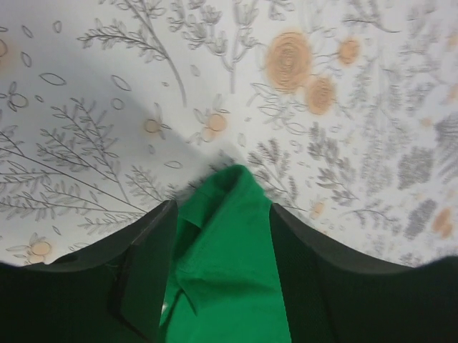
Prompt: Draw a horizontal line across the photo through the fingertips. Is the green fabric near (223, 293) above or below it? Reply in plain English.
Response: The green fabric near (223, 293) appears below the fingertips in the photo.

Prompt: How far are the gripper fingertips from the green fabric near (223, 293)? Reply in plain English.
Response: The distance separating the green fabric near (223, 293) from the fingertips is 10.6cm.

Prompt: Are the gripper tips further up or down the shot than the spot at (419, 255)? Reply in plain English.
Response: In the shot, the gripper tips appear further up.

